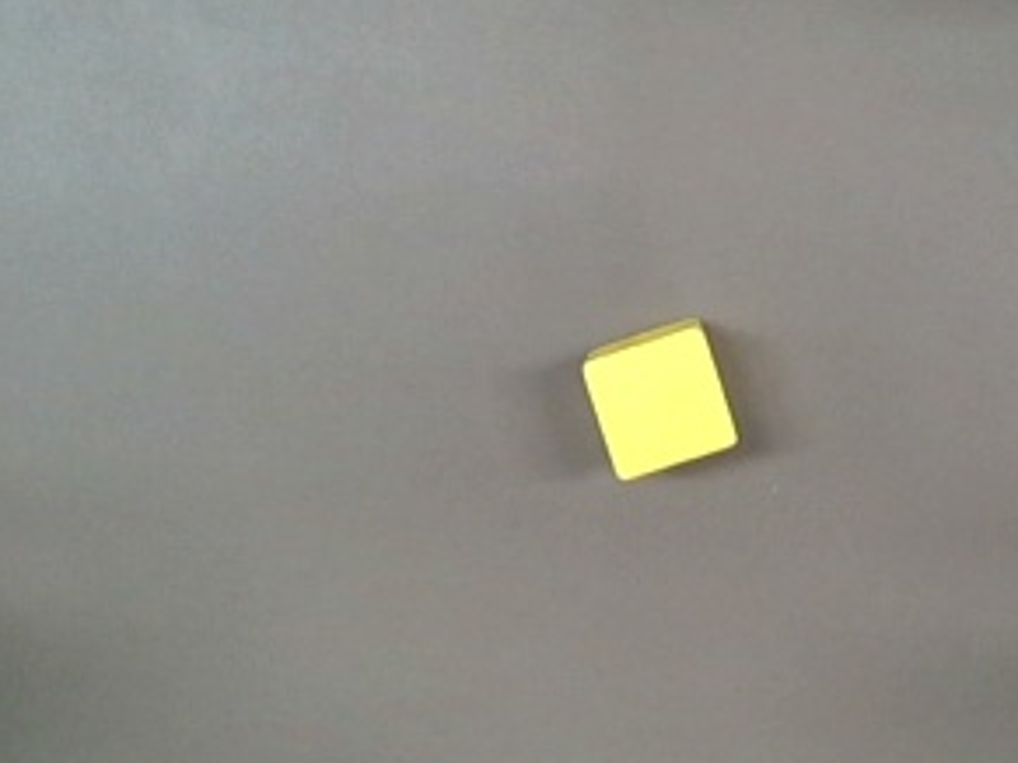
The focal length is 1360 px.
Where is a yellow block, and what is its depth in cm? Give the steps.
Pixel: (652, 386)
Opposite edges: (639, 337), (681, 463)
Span in pixels = sqrt((681 - 639)**2 + (463 - 337)**2) = 133 px
Physical span ~ 5.2 cm
Depth = focal length * physical span / span in pixels = 1360 * 5.2 / 133 = 53.2 cm
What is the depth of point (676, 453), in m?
0.530
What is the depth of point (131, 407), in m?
0.576
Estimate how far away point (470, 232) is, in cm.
56.9
